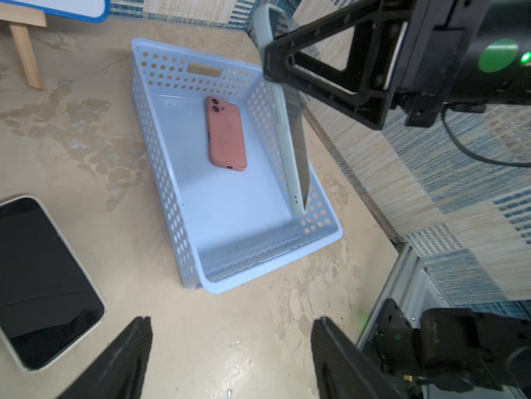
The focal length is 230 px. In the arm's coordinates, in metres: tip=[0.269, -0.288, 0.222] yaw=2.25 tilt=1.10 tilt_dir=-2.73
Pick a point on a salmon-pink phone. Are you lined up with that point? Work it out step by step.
Salmon-pink phone: pixel (227, 138)
Where the gripper would land if lowered vertically: (149, 343)
Error right in the picture ≈ 0.073 m
Error up in the picture ≈ 0.300 m
Picture right, in the arm's axes = (cos(yaw), sin(yaw)) = (cos(2.25), sin(2.25)) = (-0.628, 0.778)
Picture up, in the arm's axes = (-sin(yaw), cos(yaw)) = (-0.778, -0.628)
Move = error right · picture right + error up · picture up = 0.073 · (-0.628, 0.778) + 0.300 · (-0.778, -0.628) = (-0.279, -0.132) m
Target = tip + move = (0.269, -0.288) + (-0.279, -0.132) = (-0.010, -0.420) m
Distance to move = √((-0.279)² + (-0.132)²) = 0.309 m
Lined up (within 0.02 m)? 0.309 ≥ 0.02, so no
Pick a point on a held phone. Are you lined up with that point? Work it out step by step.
Held phone: pixel (293, 142)
Where the gripper would land if lowered vertically: (149, 343)
Error right in the picture ≈ 0.041 m
Error up in the picture ≈ 0.110 m
Picture right, in the arm's axes = (cos(yaw), sin(yaw)) = (cos(2.25), sin(2.25)) = (-0.628, 0.778)
Picture up, in the arm's axes = (-sin(yaw), cos(yaw)) = (-0.778, -0.628)
Move = error right · picture right + error up · picture up = 0.041 · (-0.628, 0.778) + 0.110 · (-0.778, -0.628) = (-0.111, -0.037) m
Target = tip + move = (0.269, -0.288) + (-0.111, -0.037) = (0.158, -0.325) m
Distance to move = √((-0.111)² + (-0.037)²) = 0.117 m
Lined up (within 0.02 m)? 0.117 ≥ 0.02, so no
